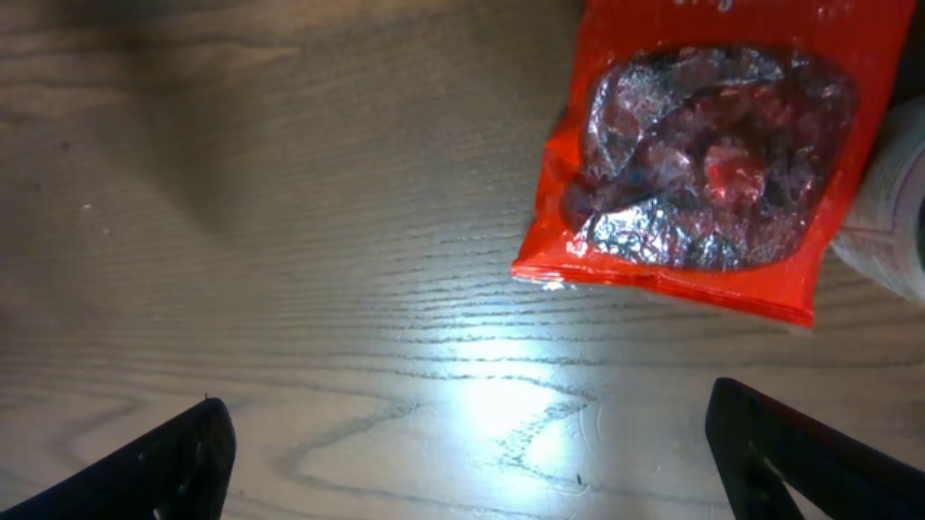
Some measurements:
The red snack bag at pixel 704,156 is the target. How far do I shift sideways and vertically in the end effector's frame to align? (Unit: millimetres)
80 millimetres right / 38 millimetres up

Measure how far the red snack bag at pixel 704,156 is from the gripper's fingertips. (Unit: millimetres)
120 millimetres

